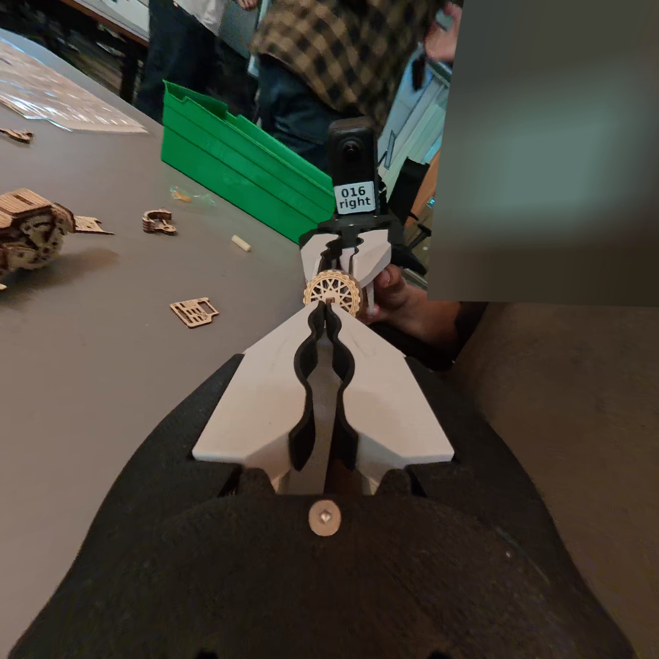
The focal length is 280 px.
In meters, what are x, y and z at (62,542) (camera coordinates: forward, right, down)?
(0.110, -0.107, 0.085)

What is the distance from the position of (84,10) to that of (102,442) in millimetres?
2507

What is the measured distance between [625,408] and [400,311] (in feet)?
0.744

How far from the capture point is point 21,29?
237.3 centimetres

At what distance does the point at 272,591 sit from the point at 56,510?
134 millimetres

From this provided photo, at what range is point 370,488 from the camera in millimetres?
198

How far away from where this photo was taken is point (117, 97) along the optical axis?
549 mm

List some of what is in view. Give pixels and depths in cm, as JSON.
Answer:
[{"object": "grey table", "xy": [107, 356], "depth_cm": 17.3}, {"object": "small sub-assembly", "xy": [158, 221], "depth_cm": 31.0}, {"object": "half-built wooden model", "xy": [28, 235], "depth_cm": 17.0}, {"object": "green bin", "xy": [242, 167], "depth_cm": 43.1}, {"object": "small wooden peg", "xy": [241, 243], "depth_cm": 36.7}]

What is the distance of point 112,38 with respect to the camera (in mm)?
1818

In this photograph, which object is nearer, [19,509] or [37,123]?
[19,509]

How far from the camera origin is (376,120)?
0.836 meters

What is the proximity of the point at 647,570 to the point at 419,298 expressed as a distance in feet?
0.923

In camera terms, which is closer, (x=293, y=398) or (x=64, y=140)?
(x=293, y=398)

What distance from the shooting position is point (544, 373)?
0.573ft

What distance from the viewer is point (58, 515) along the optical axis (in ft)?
0.378

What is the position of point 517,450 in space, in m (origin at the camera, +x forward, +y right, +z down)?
(0.157, 0.107, 0.069)

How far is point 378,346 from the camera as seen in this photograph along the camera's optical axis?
0.100 m

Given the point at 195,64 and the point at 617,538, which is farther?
the point at 195,64
